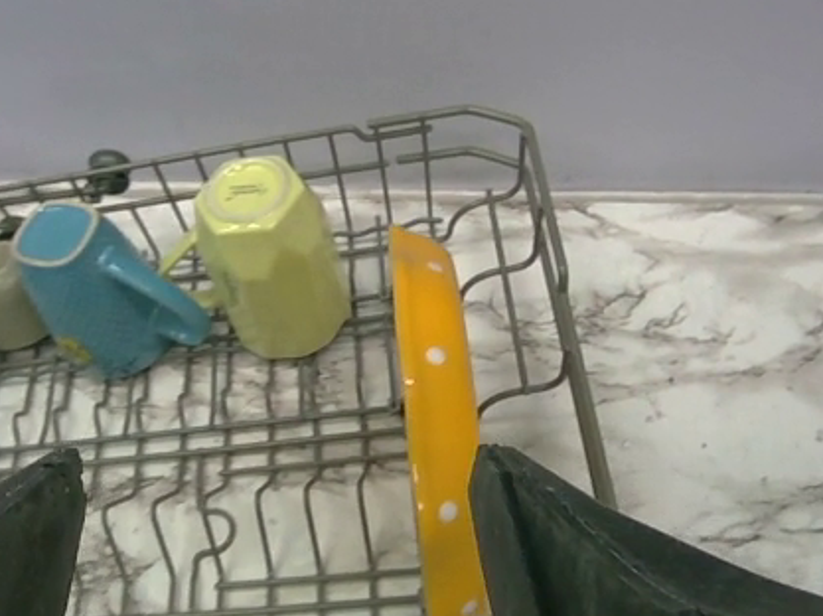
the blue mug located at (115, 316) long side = 12 cm.
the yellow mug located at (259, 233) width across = 9 cm.
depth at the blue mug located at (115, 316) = 48 cm.
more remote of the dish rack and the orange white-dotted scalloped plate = The dish rack.
